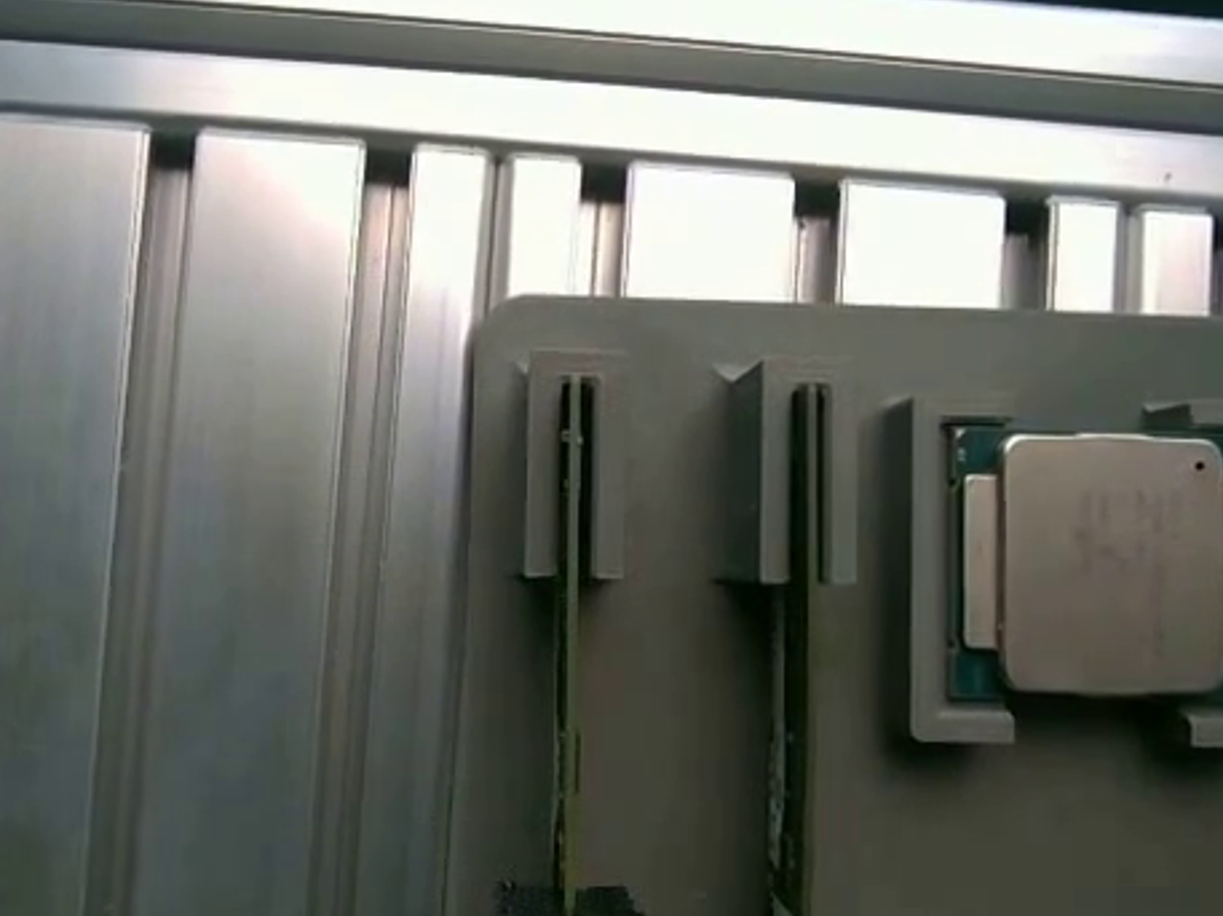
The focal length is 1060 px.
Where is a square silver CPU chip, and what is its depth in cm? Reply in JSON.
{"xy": [1114, 561], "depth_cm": 17.2}
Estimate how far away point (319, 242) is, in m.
0.19
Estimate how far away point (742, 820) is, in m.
0.18
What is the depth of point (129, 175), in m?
0.19
